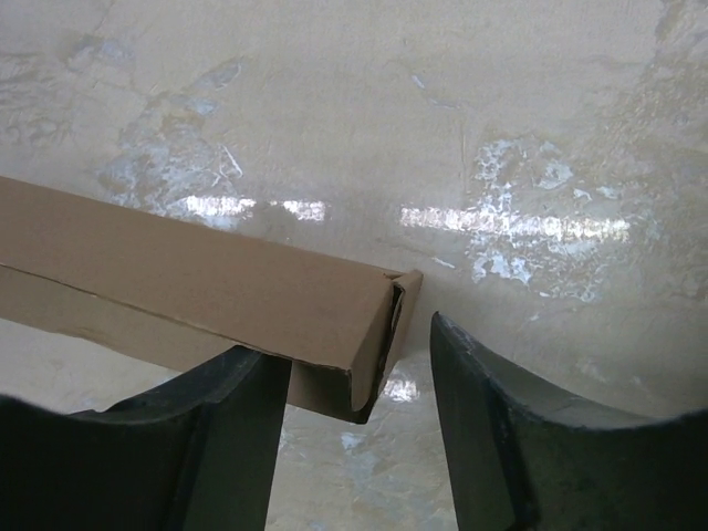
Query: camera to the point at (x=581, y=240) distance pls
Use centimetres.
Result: roughly 22.0 cm
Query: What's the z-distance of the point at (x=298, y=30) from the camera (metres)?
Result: roughly 0.248 m
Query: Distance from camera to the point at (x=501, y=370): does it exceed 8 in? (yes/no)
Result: no
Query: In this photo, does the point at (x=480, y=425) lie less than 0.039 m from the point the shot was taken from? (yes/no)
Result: no
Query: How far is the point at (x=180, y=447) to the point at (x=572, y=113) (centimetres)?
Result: roughly 23.3 cm
